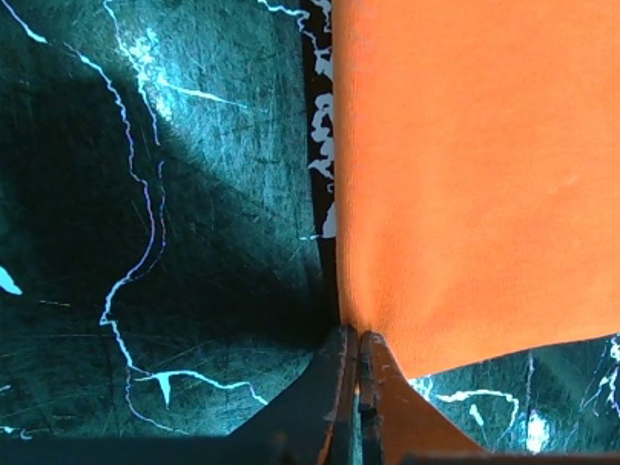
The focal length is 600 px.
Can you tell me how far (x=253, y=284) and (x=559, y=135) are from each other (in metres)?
0.086

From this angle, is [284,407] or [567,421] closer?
[284,407]

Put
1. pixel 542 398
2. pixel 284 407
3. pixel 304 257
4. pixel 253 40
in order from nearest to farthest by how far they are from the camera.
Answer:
pixel 284 407
pixel 253 40
pixel 304 257
pixel 542 398

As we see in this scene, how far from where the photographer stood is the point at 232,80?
0.119m

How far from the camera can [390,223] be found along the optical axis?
13.9 cm

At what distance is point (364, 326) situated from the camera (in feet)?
0.475

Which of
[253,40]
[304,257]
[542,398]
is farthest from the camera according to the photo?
[542,398]

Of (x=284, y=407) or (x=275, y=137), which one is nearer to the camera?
(x=284, y=407)

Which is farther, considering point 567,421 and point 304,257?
point 567,421

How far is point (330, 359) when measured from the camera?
12.1cm

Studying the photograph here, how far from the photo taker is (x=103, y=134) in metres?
0.113

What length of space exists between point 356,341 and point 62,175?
0.236 ft

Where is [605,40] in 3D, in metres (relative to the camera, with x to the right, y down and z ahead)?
(0.074, -0.048, 0.146)

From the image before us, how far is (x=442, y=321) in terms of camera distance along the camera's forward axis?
0.506 feet

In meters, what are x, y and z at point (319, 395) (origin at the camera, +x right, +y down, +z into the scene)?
(0.002, 0.028, 0.102)

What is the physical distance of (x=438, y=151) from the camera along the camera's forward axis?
5.42 inches

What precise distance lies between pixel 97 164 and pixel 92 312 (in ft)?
0.098

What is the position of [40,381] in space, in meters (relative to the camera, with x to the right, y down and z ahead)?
(-0.054, 0.030, 0.123)

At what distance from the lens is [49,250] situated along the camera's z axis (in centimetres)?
11.6

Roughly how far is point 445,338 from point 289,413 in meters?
0.075

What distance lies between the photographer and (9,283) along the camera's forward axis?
115mm

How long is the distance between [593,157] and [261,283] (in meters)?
0.095
